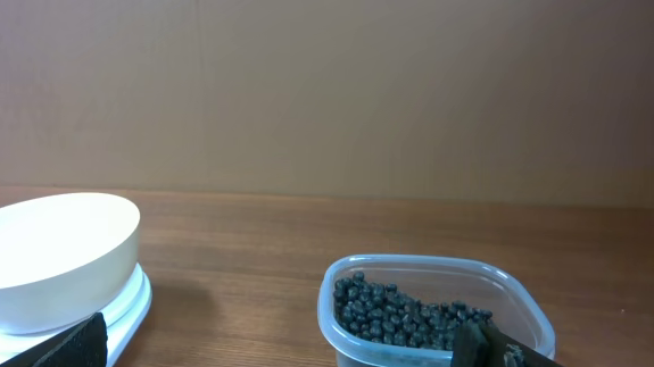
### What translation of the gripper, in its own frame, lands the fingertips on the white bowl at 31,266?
left: 10.2 in, down: 5.5 in, forward: 9.3 in

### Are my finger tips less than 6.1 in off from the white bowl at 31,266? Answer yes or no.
no

